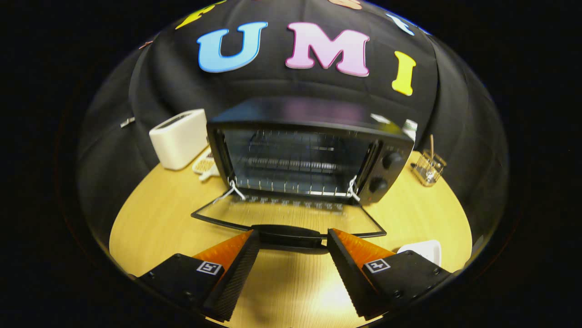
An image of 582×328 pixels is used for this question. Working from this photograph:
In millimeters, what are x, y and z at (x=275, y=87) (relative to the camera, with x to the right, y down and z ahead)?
(-79, -383, 517)

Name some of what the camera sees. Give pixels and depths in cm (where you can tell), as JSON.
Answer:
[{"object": "white pop-up toaster", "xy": [179, 139], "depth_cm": 33.4}, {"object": "toaster oven", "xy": [309, 155]}, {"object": "door handle", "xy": [288, 233]}, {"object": "wooden table", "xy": [150, 214]}, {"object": "white dish", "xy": [425, 249]}, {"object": "small wire holder", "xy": [428, 167]}]

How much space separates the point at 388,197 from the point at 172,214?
53.5 cm

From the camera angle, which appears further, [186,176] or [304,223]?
[186,176]

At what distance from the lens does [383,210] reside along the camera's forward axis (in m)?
0.285

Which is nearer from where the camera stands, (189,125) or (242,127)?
(242,127)

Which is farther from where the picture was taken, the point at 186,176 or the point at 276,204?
the point at 186,176

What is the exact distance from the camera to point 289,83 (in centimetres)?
51.0

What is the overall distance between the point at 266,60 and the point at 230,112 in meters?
0.436

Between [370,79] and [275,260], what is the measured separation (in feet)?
2.601

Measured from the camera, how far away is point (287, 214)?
28.4 centimetres

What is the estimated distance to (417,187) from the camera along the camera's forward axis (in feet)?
1.120

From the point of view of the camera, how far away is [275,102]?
282mm

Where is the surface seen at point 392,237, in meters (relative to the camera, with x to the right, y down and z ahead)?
(0.199, 0.156, 0.225)

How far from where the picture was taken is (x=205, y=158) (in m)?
0.415

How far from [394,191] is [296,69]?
603 millimetres

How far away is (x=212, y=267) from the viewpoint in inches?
2.37

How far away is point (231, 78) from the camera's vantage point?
1.523ft
